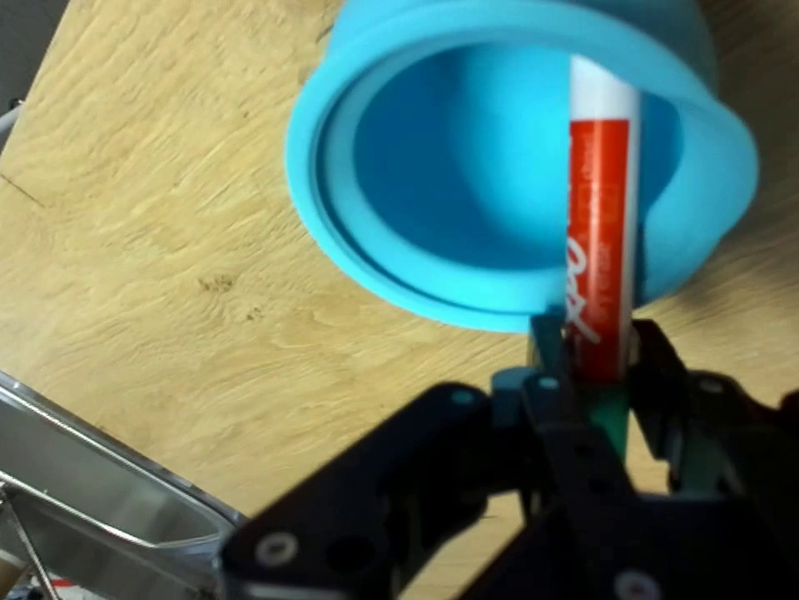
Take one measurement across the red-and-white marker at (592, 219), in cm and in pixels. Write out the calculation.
Actual size ≈ 1.6 cm
Opposite edges: (569, 219), (637, 220)
Size in pixels = sqrt((637 - 569)^2 + (220 - 219)^2) = 68 px
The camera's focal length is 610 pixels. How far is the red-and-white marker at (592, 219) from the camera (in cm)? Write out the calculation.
Distance = focal length * actual size / size in pixels = 610 * 1.6 / 68 = 14.4 cm
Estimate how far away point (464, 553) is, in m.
0.557
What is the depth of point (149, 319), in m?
0.380
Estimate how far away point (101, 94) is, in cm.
25.3
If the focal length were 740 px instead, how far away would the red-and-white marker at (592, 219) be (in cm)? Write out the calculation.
Distance = focal length * actual size / size in pixels = 740 * 1.6 / 68 = 17.4 cm
